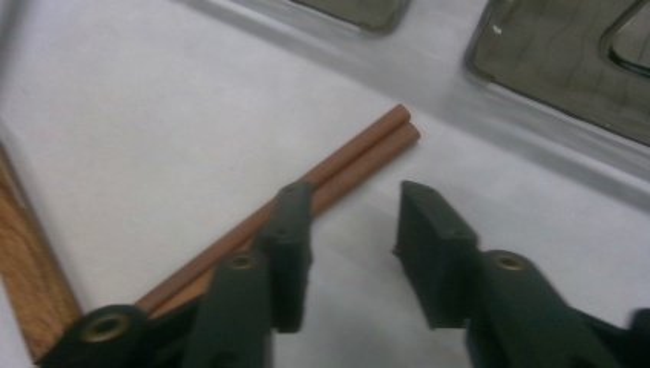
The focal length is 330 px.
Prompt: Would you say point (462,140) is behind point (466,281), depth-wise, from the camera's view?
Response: Yes.

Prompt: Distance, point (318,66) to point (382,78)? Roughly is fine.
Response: 1 inch.

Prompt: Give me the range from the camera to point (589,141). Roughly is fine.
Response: 5 inches.

